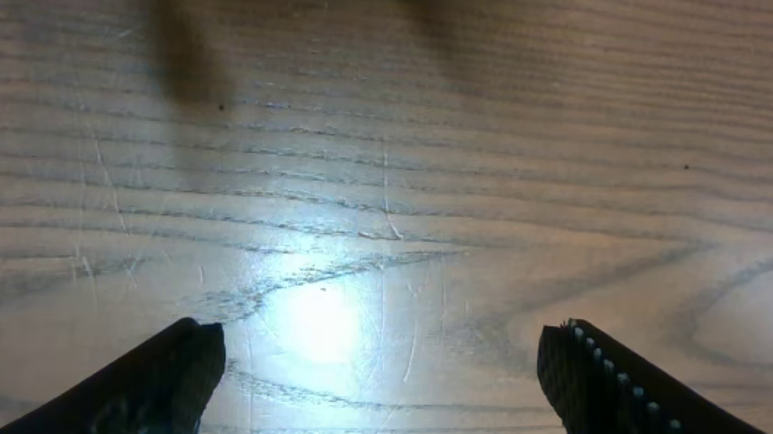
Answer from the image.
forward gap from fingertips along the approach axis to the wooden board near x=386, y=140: 7 centimetres
